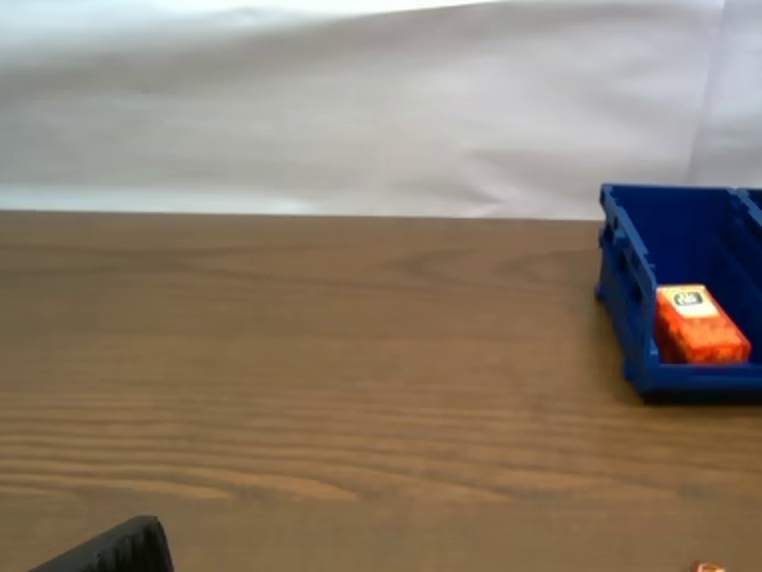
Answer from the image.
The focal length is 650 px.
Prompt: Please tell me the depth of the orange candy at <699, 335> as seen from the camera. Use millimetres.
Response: 371 mm

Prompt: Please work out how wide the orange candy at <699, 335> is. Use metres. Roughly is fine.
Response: 0.04 m

